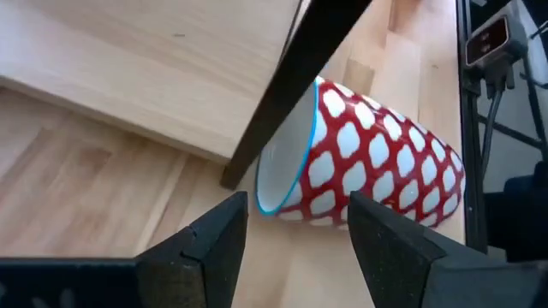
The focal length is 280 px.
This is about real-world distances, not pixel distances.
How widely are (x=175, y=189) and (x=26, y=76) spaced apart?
9.4cm

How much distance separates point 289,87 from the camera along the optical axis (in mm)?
79

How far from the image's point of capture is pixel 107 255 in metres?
0.154

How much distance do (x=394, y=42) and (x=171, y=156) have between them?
260 millimetres

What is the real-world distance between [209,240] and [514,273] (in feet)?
0.188

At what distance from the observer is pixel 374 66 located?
275 mm

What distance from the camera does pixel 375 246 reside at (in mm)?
82

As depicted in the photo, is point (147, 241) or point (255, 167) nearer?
point (147, 241)

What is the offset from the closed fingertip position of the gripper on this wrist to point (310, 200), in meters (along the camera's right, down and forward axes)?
(0.008, 0.005, 0.039)

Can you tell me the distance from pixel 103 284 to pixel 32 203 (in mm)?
165

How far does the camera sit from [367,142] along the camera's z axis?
149 millimetres

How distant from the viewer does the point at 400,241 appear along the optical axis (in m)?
0.069

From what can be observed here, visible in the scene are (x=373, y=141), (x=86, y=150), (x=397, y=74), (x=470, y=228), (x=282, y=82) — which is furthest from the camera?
(x=397, y=74)

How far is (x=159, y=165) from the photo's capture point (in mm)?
181

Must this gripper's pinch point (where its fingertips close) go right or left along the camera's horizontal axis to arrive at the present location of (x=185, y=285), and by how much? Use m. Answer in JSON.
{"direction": "left", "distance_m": 0.026}

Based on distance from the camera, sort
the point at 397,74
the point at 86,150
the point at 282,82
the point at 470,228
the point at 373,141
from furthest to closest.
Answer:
the point at 397,74 > the point at 470,228 > the point at 86,150 > the point at 373,141 > the point at 282,82

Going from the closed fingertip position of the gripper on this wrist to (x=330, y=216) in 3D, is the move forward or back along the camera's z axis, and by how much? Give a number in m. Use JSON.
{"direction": "forward", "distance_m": 0.049}

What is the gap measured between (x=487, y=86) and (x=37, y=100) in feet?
1.269

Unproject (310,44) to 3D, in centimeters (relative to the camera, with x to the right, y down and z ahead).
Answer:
(0.8, -2.6, 6.4)

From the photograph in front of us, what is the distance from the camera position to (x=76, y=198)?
0.160 m

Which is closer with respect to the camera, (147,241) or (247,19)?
(147,241)

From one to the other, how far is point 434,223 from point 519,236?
0.632m

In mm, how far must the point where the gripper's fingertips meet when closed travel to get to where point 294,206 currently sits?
42

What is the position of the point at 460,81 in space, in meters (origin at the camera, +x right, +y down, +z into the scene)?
(0.205, -0.083, 0.305)

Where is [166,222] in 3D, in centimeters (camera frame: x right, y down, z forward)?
(-6.7, 4.1, 16.9)

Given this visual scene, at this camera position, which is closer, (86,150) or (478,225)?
(86,150)

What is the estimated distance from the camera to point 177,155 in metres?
0.188
